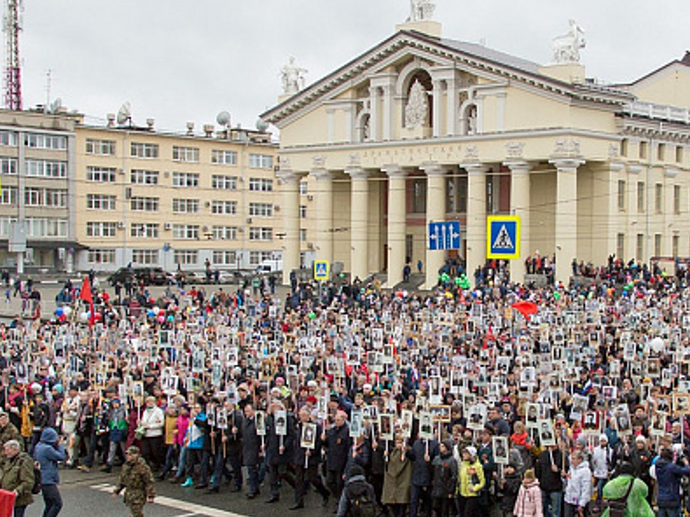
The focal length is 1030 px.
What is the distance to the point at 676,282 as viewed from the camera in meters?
47.5

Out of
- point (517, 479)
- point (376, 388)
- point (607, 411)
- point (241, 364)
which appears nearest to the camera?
point (517, 479)

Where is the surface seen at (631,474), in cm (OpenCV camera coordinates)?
(391, 295, 1365)

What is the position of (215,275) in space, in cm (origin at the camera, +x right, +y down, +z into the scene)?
(-938, 127, 7783)

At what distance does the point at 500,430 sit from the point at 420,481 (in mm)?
1435

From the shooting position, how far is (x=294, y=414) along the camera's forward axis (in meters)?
17.2

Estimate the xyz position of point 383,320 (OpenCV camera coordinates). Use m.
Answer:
(1.19, 1.88, 31.25)

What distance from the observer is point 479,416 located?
51.7 feet

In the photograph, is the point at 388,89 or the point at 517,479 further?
the point at 388,89

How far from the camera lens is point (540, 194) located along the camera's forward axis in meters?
64.6

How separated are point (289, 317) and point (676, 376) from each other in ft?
55.2

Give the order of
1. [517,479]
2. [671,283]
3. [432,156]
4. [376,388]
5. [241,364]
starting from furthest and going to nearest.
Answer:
[432,156] → [671,283] → [241,364] → [376,388] → [517,479]

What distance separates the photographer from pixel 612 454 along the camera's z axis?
15.7 m

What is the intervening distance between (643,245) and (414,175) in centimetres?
1610

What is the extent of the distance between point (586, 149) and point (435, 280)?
1200 cm

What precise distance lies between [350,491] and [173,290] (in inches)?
1804

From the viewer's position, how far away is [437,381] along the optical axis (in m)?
19.8

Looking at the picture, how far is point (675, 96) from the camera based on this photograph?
7793cm

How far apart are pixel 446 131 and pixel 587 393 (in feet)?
153

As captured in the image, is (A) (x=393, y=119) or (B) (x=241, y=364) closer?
(B) (x=241, y=364)

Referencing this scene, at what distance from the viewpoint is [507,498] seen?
1410 cm

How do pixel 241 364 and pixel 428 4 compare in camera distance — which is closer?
pixel 241 364

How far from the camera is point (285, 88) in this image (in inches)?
2997
